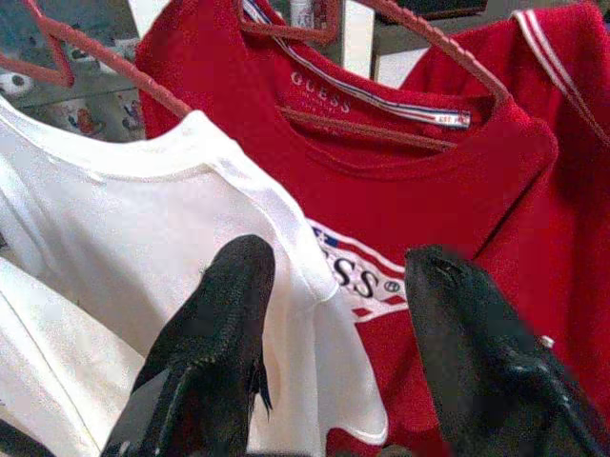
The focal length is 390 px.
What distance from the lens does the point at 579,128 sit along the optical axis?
0.837 ft

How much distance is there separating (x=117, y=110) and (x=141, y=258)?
2.307 feet

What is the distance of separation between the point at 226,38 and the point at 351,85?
3.77 inches

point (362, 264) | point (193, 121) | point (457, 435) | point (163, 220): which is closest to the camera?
point (457, 435)

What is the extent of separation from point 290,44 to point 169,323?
0.238 metres

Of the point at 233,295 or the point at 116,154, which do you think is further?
the point at 116,154

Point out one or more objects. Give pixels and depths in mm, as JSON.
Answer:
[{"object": "white shirt", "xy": [143, 239], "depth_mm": 267}, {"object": "red shirt", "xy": [419, 189], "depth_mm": 267}]

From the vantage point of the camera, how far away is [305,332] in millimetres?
227

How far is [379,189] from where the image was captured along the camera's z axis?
281 mm

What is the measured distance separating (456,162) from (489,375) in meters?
0.207

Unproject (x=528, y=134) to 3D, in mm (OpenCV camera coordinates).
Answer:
(127, -54, 223)

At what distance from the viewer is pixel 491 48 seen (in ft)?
0.918

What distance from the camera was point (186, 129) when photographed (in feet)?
0.588

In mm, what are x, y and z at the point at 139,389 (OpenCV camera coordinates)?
(-27, 26, 61)

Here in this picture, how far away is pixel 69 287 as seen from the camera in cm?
36.5

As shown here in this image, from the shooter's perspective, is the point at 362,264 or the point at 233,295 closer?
the point at 233,295

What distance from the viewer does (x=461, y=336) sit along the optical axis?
0.070 m

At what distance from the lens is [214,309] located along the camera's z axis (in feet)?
0.234
